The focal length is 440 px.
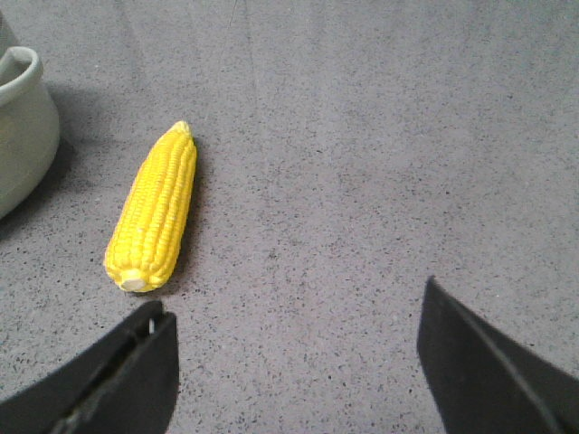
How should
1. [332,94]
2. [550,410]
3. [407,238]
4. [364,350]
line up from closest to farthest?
[550,410] < [364,350] < [407,238] < [332,94]

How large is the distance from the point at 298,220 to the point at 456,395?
292 mm

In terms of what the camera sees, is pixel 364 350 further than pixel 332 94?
No

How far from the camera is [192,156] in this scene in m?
0.40

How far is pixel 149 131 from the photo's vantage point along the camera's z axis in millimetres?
473

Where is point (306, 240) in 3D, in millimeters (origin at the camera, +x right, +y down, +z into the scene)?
(16, 29, 369)

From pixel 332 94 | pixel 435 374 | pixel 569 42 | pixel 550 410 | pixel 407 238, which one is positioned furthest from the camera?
pixel 569 42

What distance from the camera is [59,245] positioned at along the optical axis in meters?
0.37

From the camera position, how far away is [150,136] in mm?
467

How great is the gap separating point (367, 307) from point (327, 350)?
45 mm

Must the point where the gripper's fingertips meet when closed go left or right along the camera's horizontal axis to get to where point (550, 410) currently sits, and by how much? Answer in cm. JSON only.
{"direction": "right", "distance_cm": 3.5}

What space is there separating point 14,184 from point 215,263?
0.18 metres

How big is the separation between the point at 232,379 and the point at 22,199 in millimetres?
242

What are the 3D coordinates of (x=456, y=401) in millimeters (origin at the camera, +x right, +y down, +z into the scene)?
(36, 41, 94)

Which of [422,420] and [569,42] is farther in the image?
[569,42]

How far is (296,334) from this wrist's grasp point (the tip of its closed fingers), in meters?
0.20

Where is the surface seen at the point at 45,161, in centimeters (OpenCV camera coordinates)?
(-21.3, -4.0, 39.6)

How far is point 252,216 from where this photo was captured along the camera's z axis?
1.276ft

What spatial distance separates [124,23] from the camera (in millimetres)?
637

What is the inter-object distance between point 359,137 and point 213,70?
21.4 centimetres

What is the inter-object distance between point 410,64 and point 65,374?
1.781ft

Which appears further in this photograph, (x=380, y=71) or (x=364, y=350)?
(x=380, y=71)

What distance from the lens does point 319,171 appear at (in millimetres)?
425

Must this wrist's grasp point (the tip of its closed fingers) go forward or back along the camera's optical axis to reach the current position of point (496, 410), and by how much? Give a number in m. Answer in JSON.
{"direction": "back", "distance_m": 0.039}

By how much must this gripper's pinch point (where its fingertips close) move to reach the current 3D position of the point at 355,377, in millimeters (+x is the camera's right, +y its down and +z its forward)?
(42, 80, 176)

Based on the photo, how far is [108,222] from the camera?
1.275 feet

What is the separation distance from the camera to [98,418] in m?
0.07
